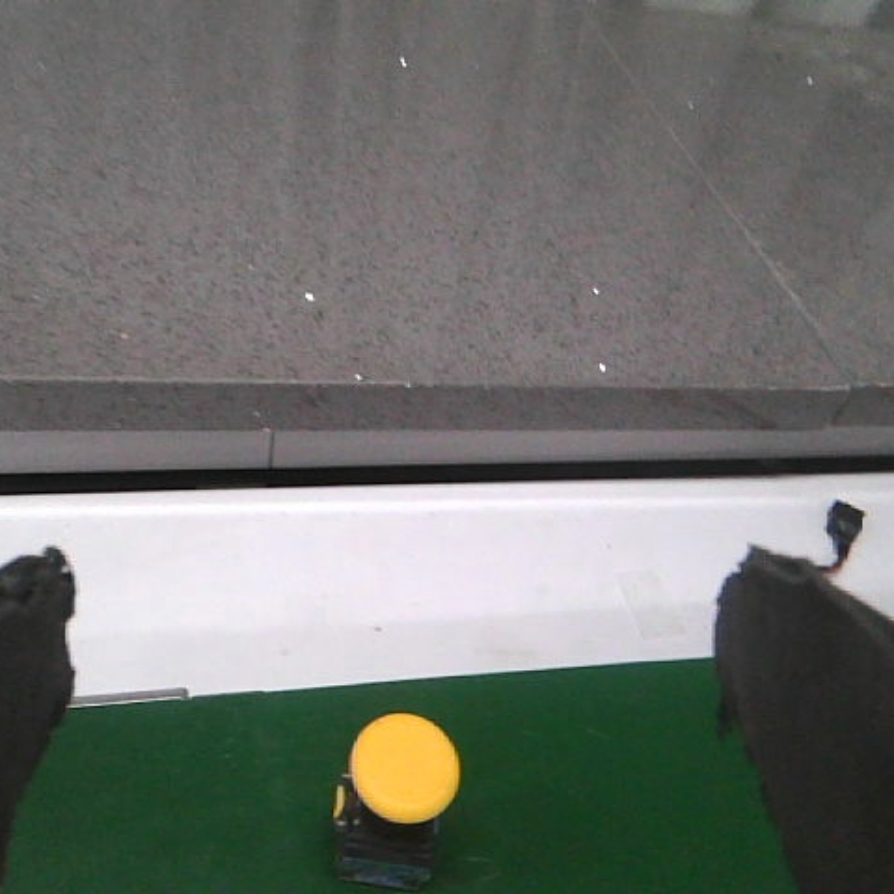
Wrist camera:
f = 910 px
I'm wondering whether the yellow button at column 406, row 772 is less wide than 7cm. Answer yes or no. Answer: Yes
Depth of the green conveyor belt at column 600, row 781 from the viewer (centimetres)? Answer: 40.3
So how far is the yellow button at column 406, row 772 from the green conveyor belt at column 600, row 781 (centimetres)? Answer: 12.8
